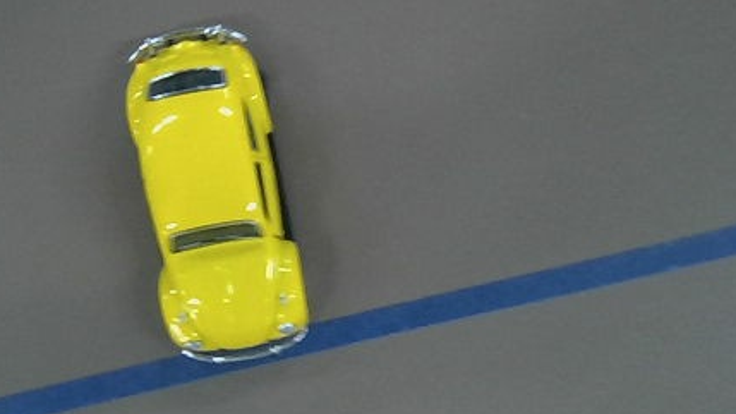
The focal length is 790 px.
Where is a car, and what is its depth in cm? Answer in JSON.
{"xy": [232, 298], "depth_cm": 25.9}
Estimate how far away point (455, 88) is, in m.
0.263
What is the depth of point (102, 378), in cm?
27.3
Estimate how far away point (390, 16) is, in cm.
26.3
